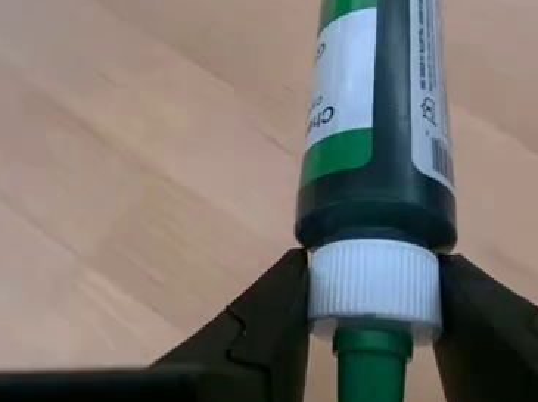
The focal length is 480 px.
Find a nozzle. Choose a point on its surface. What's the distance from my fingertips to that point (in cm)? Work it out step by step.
Where the fingertips would meet: at (372, 270), depth ≈ 10.9 cm
Nozzle: at (373, 351), depth ≈ 8.5 cm
Ahead = object depth − fingertip depth = 8.5 − 10.9 = -2.4 cm
Right of the fingertips ≈ -0.2 cm
Down from the fingertips ≈ 1.1 cm
Straight-line distance = √(ahead² + right² + down²) = √((-2.4)² + (-0.2)² + 1.1²) = 2.6 cm
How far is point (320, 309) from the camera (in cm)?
8.7
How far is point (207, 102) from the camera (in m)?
0.211
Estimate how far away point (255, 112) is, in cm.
21.0
